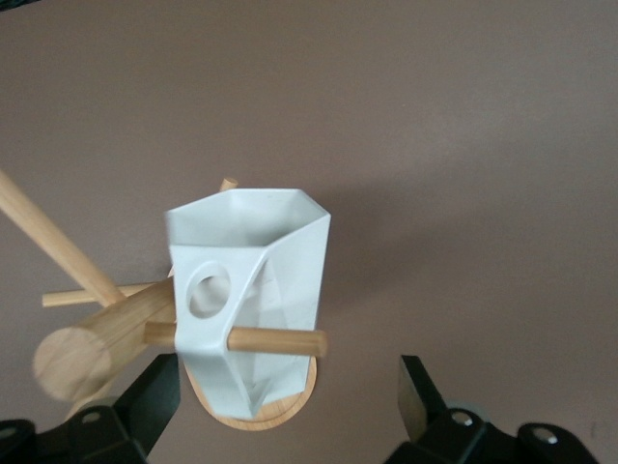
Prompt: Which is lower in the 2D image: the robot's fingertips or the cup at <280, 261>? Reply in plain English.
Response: In the 2D image, the robot's fingertips appear lower than the cup at <280, 261>.

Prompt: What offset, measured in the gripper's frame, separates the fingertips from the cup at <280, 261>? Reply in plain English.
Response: The displacement from the fingertips to the cup at <280, 261> in the end-effector frame is 3 mm to the left, 52 mm up and 2 mm back.

